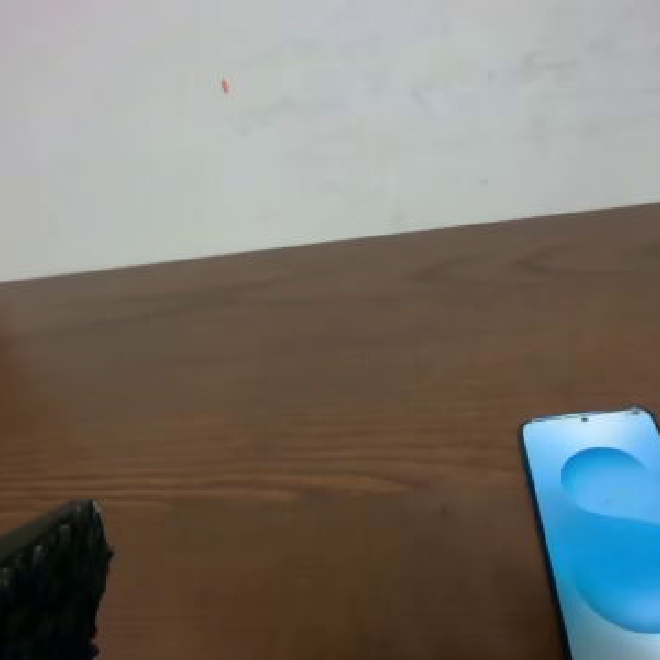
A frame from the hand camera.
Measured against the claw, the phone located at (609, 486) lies right.
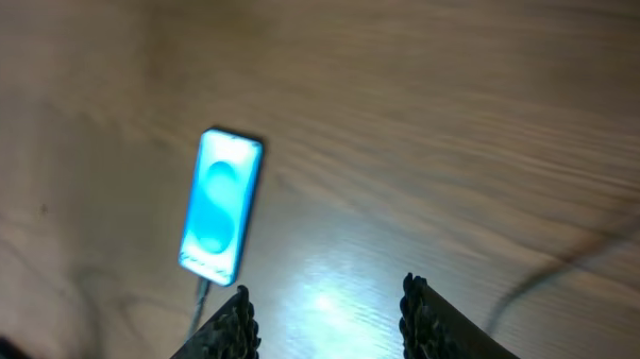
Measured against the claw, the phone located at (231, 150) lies left.
